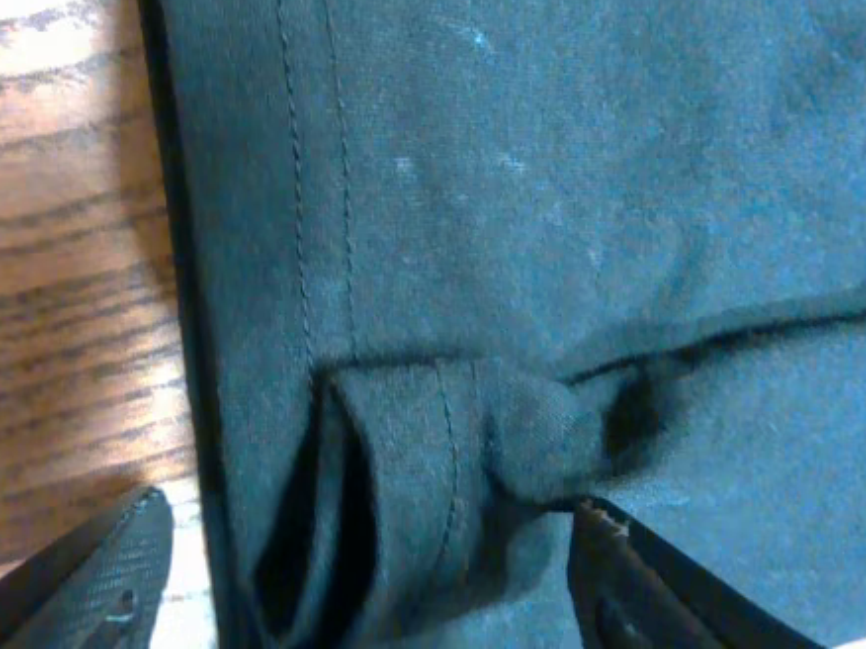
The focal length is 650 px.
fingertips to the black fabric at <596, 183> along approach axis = 4.2 cm
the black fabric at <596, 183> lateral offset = 4.0 cm to the right
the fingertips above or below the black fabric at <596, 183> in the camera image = below
